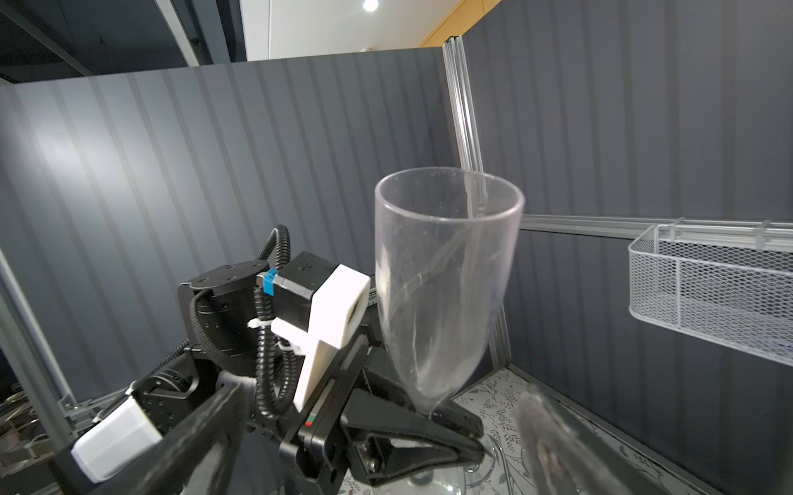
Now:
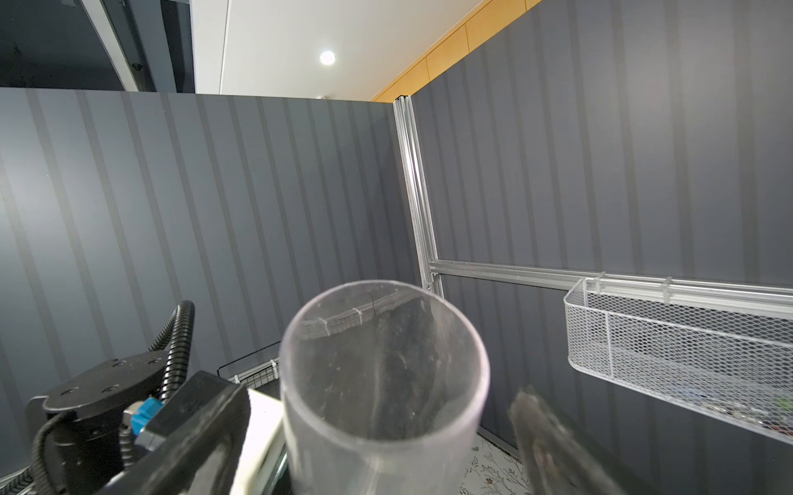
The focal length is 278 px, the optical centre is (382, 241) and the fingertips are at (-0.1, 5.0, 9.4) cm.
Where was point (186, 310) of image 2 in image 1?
[283, 230]
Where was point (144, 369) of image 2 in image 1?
[250, 269]
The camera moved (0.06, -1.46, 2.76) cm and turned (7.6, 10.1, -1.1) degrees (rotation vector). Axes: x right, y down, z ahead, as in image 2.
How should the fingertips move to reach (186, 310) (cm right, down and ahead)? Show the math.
In image 1: (283, 230)
Lens distortion: small, but non-square pixels can throw off triangulation
Depth ≈ 19.3 cm
Right of the camera ≈ -13.5 cm
Down from the camera ≈ 4.5 cm
Offset = (right, down, depth) - fingertips = (-13.5, 4.5, 19.3) - (-0.1, 5.0, 9.4) = (-13.4, -0.5, 9.9) cm
Between the fingers? no
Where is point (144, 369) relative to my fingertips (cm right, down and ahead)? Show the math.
In image 1: (250, 269)
Lens distortion: small, but non-square pixels can throw off triangulation
Depth ≈ 17.2 cm
Right of the camera ≈ -14.7 cm
Down from the camera ≈ 7.5 cm
Offset = (right, down, depth) - fingertips = (-14.7, 7.5, 17.2) - (-0.1, 5.0, 9.4) = (-14.6, 2.5, 7.8) cm
Between the fingers? no
